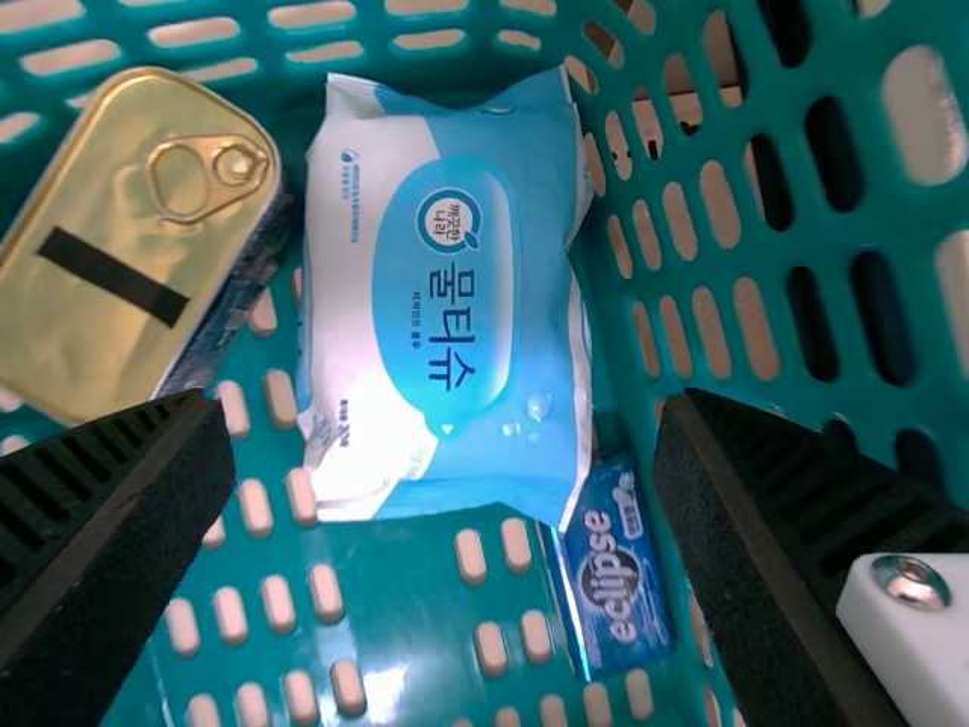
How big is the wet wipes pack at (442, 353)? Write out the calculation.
Actual span ≈ 13.2 cm
Opposite edges: (442, 510), (444, 107)
Span in the image = sqrt((444 - 442)^2 + (510 - 107)^2) = 403 px
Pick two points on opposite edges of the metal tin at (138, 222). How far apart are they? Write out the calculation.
Actual span ≈ 9.6 cm
Opposite edges: (26, 399), (219, 98)
Span in the image = sqrt((219 - 26)^2 + (399 - 98)^2) = 358 px
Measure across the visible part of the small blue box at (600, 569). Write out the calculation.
Actual span ≈ 3.7 cm
Opposite edges: (553, 581), (654, 556)
Span in the image = sqrt((654 - 553)^2 + (581 - 556)^2) = 104 px
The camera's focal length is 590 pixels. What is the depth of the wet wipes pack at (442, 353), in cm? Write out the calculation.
Distance from the camera = focal length * actual span / span in the image = 590 * 13.2 / 403 = 19.3 cm
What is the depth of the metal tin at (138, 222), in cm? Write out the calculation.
Distance from the camera = focal length * actual span / span in the image = 590 * 9.6 / 358 = 15.8 cm
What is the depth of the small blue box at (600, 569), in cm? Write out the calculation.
Distance from the camera = focal length * actual span / span in the image = 590 * 3.7 / 104 = 21.0 cm
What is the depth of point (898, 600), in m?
0.06
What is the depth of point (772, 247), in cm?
13.3
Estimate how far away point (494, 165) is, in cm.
18.1
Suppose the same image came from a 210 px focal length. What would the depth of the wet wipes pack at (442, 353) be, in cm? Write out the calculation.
Distance from the camera = focal length * actual span / span in the image = 210 * 13.2 / 403 = 6.9 cm
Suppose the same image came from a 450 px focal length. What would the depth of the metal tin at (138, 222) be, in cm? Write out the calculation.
Distance from the camera = focal length * actual span / span in the image = 450 * 9.6 / 358 = 12.1 cm
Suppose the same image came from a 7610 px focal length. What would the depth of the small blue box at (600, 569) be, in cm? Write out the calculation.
Distance from the camera = focal length * actual span / span in the image = 7610 * 3.7 / 104 = 270.7 cm
